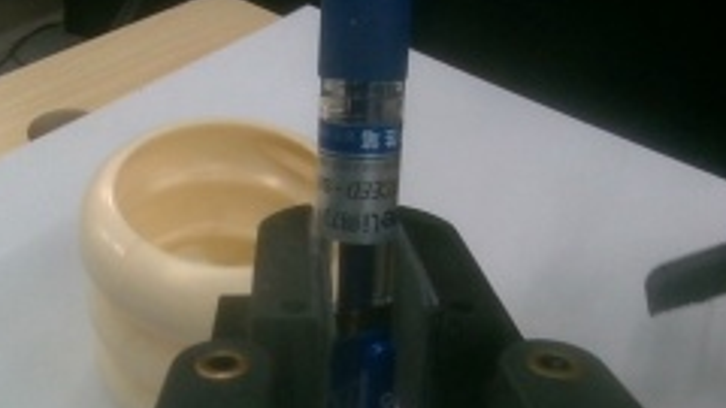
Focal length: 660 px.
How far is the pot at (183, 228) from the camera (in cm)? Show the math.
Physical size ≈ 10.0 cm
Edges: (94, 332), (256, 121)
Apparent size = √((256 - 94)² + (332 - 121)²) = 266 px
Depth = focal length · physical size / apparent size = 660 · 10.0 / 266 = 24.8 cm
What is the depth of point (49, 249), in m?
0.325
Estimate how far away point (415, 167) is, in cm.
41.2
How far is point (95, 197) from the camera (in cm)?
21.7
